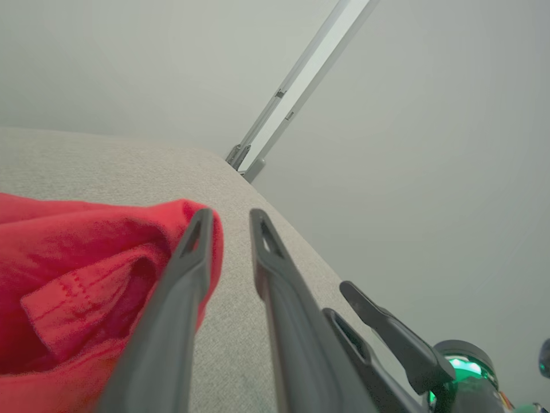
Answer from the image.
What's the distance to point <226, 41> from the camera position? Approximately 74.2 centimetres
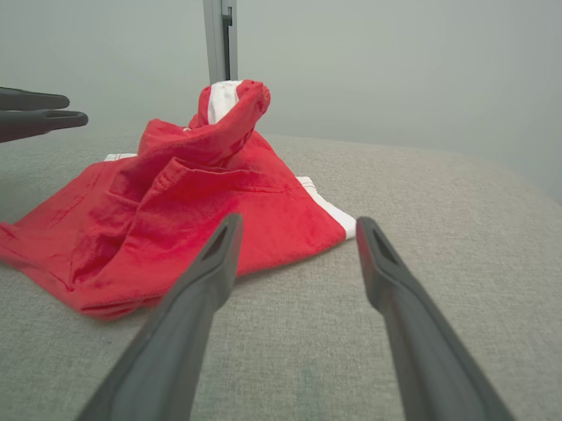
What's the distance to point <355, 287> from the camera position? Approximately 19.4 centimetres
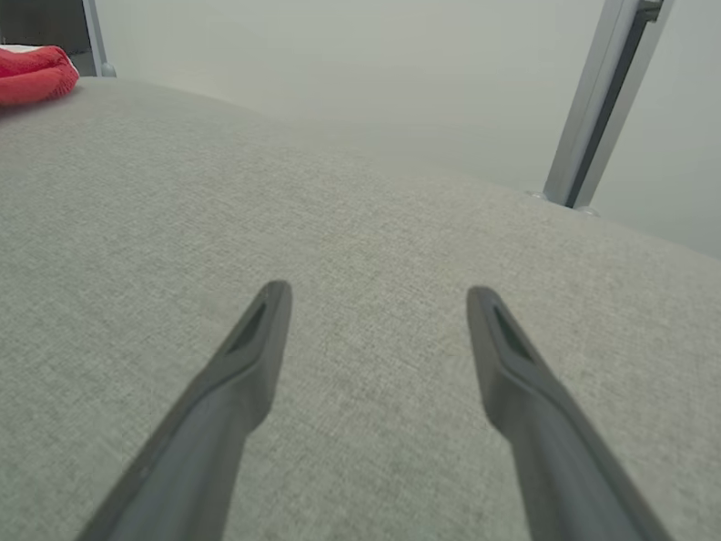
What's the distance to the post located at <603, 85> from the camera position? Approximately 51.8 centimetres
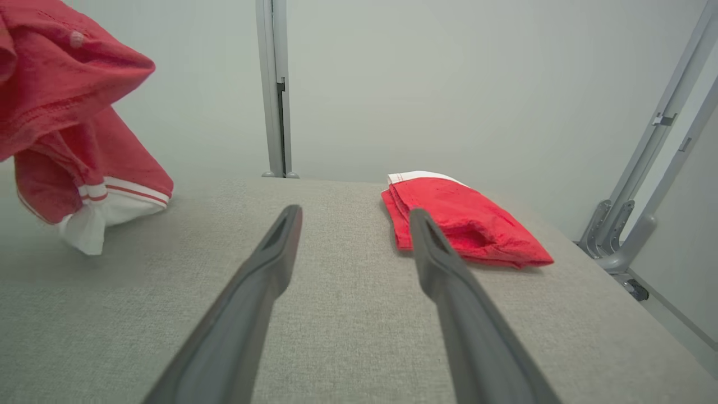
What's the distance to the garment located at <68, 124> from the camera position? Approximately 17.2 centimetres
